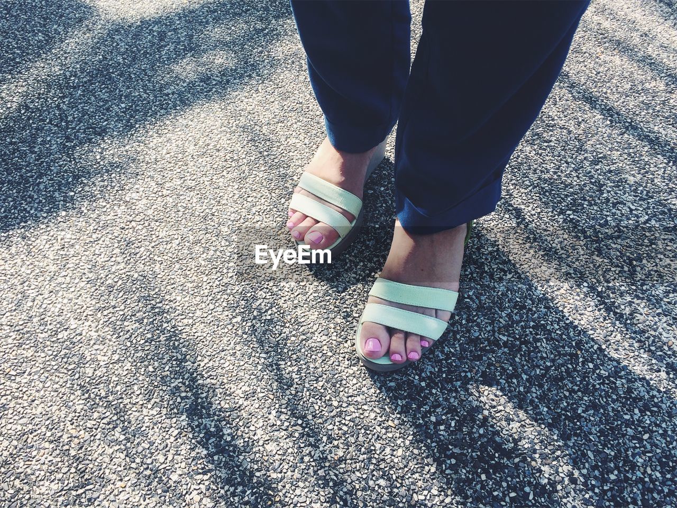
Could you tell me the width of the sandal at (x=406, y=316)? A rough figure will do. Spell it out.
Nine centimetres
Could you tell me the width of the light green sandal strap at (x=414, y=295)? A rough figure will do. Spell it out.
Two centimetres
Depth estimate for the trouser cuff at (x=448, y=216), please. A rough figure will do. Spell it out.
Fifty-seven centimetres
